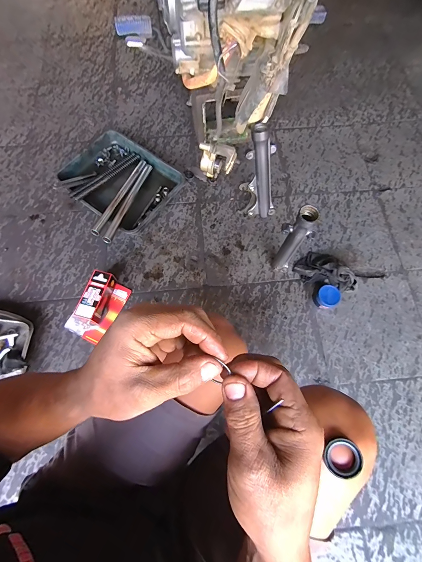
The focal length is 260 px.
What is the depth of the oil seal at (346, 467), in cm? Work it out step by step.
Opposite edges: (343, 437), (343, 478)
Real size ≈ 4.1 cm
Size in the image = 478 - 437 = 41 px
Distance from the camera = focal length · real size / size in the image = 260 · 4.1 / 41 = 26.0 cm
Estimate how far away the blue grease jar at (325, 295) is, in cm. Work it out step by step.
Opposite edges: (313, 299), (340, 299)
Real size ≈ 7.7 cm
Size in the image = 340 - 313 = 27 px
Distance from the camera = focal length · real size / size in the image = 260 · 7.7 / 27 = 74.1 cm
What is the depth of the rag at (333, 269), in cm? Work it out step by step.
Opposite edges: (306, 254), (383, 278)
Real size ≈ 23.4 cm
Size in the image = √((383 - 306)² + (278 - 254)²) = 81 px
Distance from the camera = focal length · real size / size in the image = 260 · 23.4 / 81 = 75.1 cm
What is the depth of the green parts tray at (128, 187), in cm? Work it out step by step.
Opposite edges: (164, 162), (92, 234)
Real size ≈ 33.4 cm
Size in the image = √((164 - 92)² + (234 - 162)²) = 102 px
Distance from the camera = focal length · real size / size in the image = 260 · 33.4 / 102 = 85.1 cm
